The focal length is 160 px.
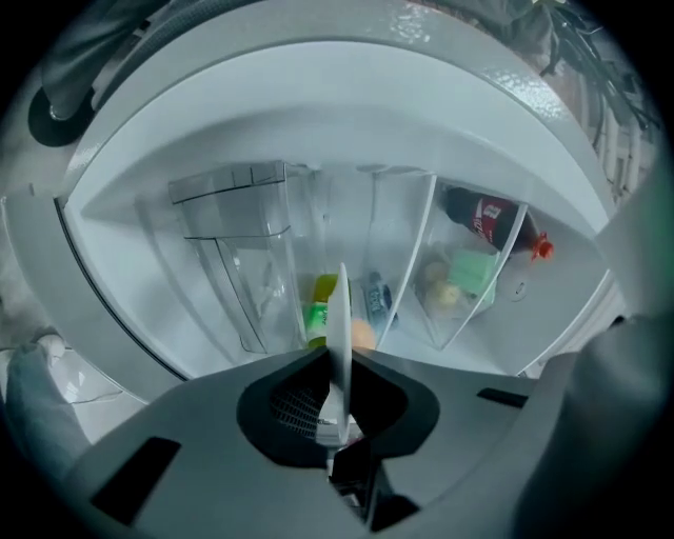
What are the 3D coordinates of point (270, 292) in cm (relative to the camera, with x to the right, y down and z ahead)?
(-9.4, 3.3, 22.2)

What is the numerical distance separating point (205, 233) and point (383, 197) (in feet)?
1.367

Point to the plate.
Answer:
[340, 315]

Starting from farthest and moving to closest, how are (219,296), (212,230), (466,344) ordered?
(466,344)
(219,296)
(212,230)

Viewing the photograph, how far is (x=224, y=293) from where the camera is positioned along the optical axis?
0.208 metres

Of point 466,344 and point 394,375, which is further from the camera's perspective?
point 466,344

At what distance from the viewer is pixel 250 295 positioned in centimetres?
21.6

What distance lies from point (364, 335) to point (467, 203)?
394mm

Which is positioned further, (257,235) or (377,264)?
(377,264)

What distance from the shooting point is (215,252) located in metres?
0.171

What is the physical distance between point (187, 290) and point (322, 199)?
372 millimetres

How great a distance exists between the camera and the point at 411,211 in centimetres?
42.7

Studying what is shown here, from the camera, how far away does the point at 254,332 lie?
0.848 ft

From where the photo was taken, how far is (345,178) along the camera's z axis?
0.384m

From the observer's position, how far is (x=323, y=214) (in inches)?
17.41

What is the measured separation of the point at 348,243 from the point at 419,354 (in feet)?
1.248

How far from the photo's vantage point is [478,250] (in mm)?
285

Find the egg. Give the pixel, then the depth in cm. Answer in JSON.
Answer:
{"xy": [363, 336], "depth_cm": 12.7}

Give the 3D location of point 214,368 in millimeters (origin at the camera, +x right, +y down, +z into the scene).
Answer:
(-204, 170, 207)
